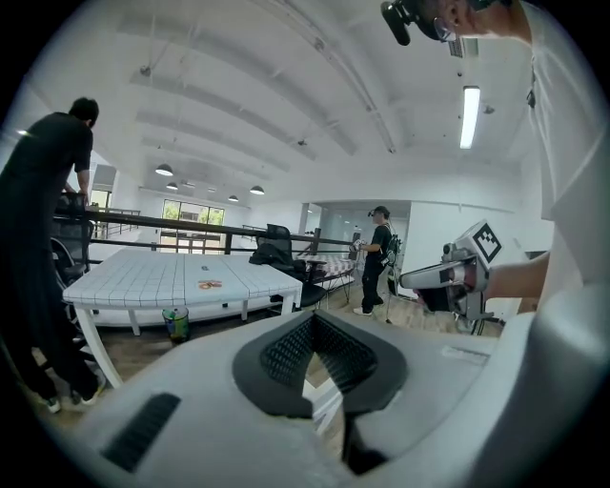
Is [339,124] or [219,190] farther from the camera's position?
[219,190]

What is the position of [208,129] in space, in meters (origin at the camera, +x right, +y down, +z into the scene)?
(-3.022, -3.405, 3.114)

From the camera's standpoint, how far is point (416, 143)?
247.3 centimetres

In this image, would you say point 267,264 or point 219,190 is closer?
point 267,264

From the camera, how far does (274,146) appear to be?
4.13 m

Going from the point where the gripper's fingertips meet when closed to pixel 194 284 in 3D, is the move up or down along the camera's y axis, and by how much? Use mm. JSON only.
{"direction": "down", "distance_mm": 157}

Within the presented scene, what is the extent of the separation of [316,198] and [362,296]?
3323 millimetres

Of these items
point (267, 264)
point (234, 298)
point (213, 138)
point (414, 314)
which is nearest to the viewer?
point (234, 298)

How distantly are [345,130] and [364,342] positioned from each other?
4.16 meters

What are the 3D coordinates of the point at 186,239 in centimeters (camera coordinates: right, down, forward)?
(-512.0, -12.4, 494.5)

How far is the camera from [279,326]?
84 millimetres

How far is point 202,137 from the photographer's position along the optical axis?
3.16 metres

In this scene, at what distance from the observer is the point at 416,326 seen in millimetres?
1694

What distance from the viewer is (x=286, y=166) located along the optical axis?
5.34 metres

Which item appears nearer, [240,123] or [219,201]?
[240,123]

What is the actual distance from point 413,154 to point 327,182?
2.60 metres

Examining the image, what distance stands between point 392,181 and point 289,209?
3622mm

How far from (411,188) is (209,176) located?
7.06 m

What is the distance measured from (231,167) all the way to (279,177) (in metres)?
2.10

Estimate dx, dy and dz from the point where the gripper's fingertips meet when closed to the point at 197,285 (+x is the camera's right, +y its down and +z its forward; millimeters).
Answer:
(-563, 160, 489)

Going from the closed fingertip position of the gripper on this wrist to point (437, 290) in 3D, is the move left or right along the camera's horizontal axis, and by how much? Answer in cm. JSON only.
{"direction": "right", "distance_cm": 20.3}

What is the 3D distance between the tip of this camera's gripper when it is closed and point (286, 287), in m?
0.81

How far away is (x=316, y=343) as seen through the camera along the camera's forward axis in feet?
0.31

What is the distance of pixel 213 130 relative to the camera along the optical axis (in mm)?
3193

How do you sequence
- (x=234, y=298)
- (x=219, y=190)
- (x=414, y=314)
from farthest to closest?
(x=219, y=190) > (x=414, y=314) > (x=234, y=298)

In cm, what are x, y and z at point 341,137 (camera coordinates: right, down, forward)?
(84.5, -275.1, 324.1)

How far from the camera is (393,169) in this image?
310.6cm
